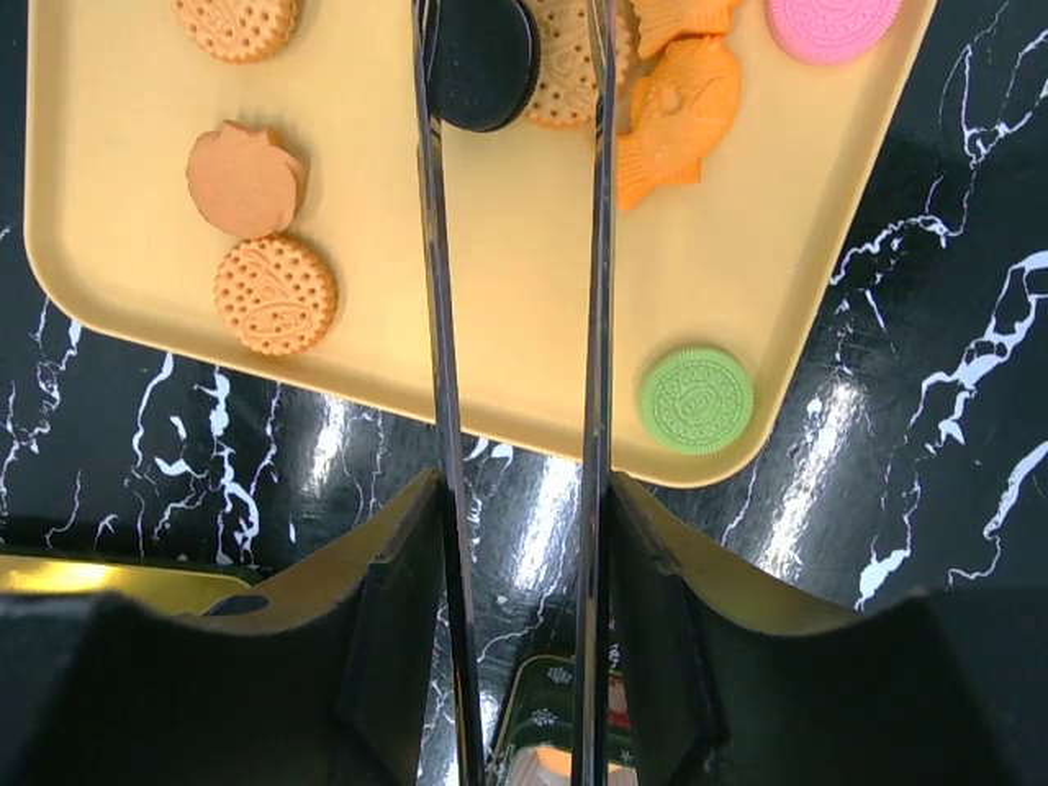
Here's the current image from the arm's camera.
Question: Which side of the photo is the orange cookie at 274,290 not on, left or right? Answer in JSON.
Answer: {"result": "right"}

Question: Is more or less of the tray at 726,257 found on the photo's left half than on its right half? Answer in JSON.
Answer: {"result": "less"}

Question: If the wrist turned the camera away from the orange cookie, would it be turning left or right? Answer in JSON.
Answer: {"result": "right"}

